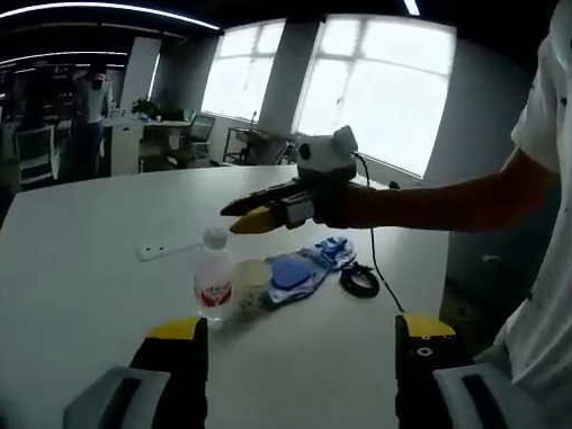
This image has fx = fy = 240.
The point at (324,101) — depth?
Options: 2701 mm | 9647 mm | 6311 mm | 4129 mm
2701 mm
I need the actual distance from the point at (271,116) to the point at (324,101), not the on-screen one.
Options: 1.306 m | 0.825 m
0.825 m
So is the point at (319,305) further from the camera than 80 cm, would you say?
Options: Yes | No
No
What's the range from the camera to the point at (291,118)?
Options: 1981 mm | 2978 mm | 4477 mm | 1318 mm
2978 mm
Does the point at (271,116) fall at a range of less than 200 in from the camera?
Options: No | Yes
Yes
